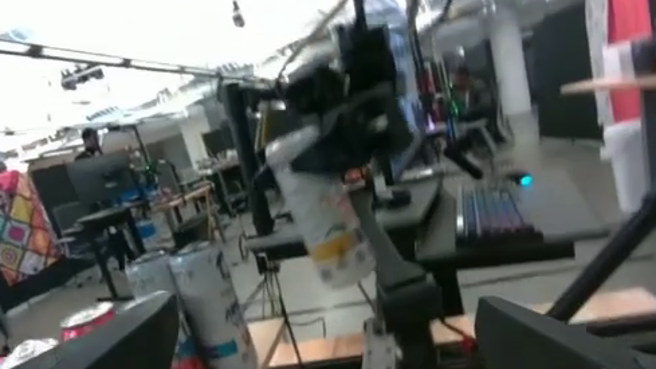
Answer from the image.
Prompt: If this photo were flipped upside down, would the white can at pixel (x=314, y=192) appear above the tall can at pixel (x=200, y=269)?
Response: No

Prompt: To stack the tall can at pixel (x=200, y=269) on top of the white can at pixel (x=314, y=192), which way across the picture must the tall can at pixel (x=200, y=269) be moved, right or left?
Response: Right

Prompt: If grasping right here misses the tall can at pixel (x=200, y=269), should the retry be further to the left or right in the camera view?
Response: Left

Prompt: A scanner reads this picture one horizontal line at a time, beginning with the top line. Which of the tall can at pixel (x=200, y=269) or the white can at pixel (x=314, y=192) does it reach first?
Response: The white can

